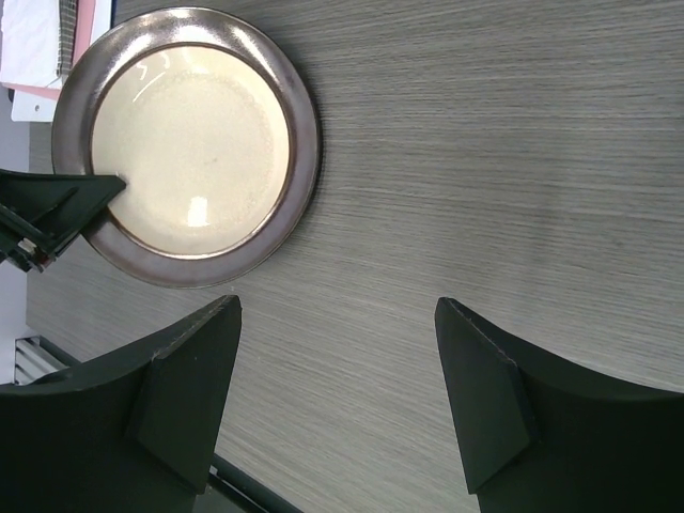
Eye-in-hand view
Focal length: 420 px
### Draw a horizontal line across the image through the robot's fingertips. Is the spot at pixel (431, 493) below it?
Yes.

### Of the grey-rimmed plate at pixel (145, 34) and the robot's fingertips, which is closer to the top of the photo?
The grey-rimmed plate at pixel (145, 34).

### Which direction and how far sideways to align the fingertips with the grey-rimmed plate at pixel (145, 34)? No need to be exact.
Left 16 cm.

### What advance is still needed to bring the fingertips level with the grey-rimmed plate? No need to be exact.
About 27 cm.

